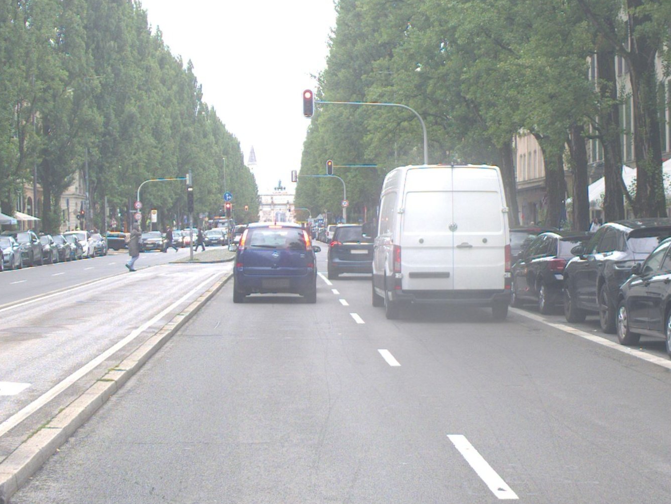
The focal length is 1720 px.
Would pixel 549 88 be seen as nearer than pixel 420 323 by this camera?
No

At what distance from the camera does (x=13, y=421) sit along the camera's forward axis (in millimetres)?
12500

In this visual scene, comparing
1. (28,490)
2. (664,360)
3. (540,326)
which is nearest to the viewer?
(28,490)

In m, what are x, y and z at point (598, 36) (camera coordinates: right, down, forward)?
(7.20, -5.84, 47.14)

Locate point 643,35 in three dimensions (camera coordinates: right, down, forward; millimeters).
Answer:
(8152, -5683, 45649)

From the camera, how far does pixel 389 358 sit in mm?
20045

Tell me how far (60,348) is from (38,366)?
7.71ft

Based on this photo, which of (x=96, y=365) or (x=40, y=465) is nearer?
(x=40, y=465)

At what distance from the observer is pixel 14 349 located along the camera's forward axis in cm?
1944

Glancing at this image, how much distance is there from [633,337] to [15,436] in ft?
40.1

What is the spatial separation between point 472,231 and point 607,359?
25.4 ft

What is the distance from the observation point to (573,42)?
153 ft

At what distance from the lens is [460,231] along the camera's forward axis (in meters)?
27.3

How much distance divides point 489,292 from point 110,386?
42.4 feet

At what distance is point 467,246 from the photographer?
2730 cm

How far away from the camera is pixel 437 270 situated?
27331mm

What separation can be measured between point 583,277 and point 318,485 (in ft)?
59.4

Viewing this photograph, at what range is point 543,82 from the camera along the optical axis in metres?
51.0

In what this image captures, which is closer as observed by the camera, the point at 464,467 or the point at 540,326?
the point at 464,467

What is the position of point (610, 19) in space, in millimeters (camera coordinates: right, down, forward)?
(7204, -6040, 45148)

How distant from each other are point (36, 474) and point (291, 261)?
23.7 metres

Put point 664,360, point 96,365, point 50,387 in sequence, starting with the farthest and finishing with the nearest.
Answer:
1. point 664,360
2. point 96,365
3. point 50,387

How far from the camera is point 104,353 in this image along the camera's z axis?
62.2 feet
